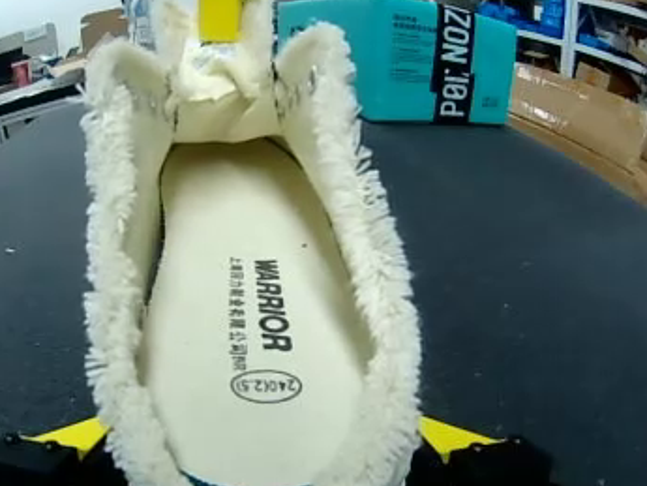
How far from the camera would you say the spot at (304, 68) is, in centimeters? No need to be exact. About 12 centimeters.
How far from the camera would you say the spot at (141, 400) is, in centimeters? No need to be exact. About 7 centimeters.
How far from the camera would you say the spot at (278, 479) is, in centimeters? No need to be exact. About 6 centimeters.
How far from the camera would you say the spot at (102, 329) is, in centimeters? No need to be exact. About 7 centimeters.
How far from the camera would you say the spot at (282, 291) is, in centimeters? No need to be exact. About 11 centimeters.
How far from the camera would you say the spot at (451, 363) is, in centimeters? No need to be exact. About 14 centimeters.
